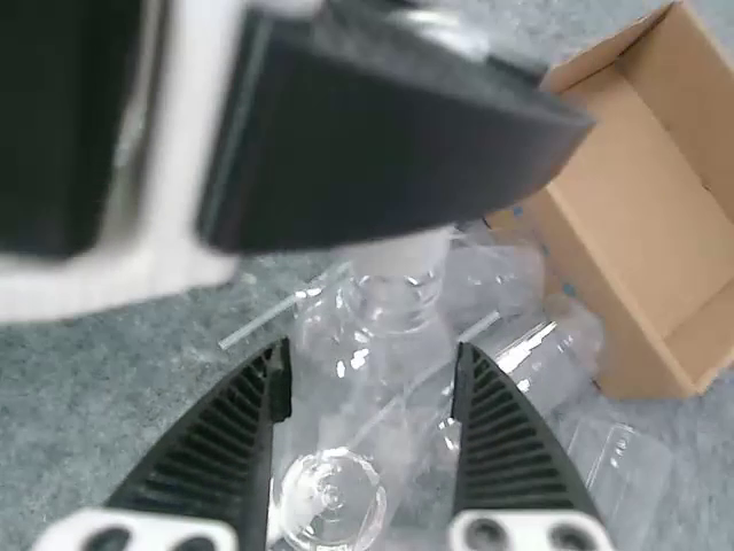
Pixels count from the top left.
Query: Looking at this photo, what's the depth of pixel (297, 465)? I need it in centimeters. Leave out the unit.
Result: 21.9
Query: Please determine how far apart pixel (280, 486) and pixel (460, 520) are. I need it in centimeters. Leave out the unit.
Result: 15.6
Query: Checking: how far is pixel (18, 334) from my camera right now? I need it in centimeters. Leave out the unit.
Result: 21.0
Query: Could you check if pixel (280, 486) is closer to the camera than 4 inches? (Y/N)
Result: N
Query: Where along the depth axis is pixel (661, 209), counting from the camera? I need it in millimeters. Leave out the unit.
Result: 310
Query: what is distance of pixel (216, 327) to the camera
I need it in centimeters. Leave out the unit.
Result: 22.9
